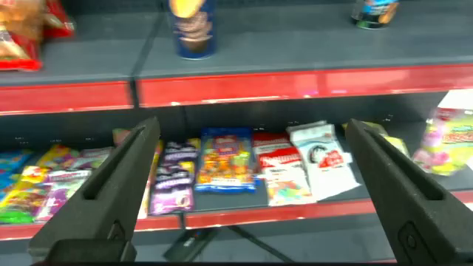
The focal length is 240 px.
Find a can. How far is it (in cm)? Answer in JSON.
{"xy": [193, 15], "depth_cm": 33.2}
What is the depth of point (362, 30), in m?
0.453
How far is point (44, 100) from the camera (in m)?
0.352
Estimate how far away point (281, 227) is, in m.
1.011
